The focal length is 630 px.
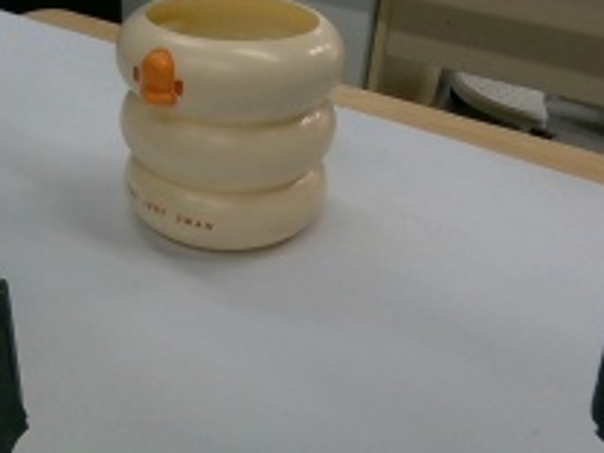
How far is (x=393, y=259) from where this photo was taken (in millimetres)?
311

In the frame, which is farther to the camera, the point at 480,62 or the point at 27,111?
the point at 480,62

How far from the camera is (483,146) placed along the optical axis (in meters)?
0.473

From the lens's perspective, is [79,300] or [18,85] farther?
[18,85]

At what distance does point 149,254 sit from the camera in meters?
0.296

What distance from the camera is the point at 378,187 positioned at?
1.220 ft

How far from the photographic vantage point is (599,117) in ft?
6.970

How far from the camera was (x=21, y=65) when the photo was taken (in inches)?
19.04

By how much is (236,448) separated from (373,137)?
0.871ft

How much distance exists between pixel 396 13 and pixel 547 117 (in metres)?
0.778

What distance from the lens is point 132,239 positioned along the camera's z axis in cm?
30.3

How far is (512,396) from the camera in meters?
0.243

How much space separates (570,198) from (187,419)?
26.9cm

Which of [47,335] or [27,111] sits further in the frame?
[27,111]

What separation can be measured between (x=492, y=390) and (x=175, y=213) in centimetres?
15.3

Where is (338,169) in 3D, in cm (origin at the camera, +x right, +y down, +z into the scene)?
(2.1, -3.4, 38.6)

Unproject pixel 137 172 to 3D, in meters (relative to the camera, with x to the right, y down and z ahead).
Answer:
(-0.078, -0.025, 0.297)
